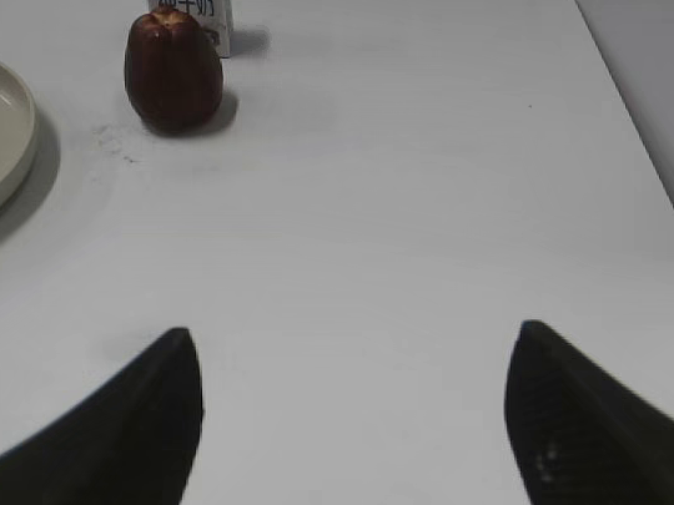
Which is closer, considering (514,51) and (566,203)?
(566,203)

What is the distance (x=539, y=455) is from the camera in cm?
10.4

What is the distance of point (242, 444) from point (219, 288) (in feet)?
0.330

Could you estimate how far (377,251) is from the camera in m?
0.405

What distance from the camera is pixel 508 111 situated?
1.617 ft

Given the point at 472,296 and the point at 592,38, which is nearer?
the point at 472,296

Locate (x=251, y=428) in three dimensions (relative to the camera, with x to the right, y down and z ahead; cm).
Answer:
(-4.6, 9.4, 33.2)

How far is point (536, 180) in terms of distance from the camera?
1.468 feet

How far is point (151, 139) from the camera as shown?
0.464 meters

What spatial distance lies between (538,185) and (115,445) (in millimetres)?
410

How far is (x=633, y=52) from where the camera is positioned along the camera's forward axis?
51.4cm

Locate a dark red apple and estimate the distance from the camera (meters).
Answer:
[171,72], 0.426 meters

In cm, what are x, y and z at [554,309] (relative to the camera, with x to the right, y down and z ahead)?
(13.7, 3.6, 38.0)

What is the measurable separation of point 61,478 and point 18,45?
54.8cm

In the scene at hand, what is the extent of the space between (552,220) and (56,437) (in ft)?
1.287

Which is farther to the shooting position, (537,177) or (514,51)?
(514,51)

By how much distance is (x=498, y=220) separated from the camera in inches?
16.67

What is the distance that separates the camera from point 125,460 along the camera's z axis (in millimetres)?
87
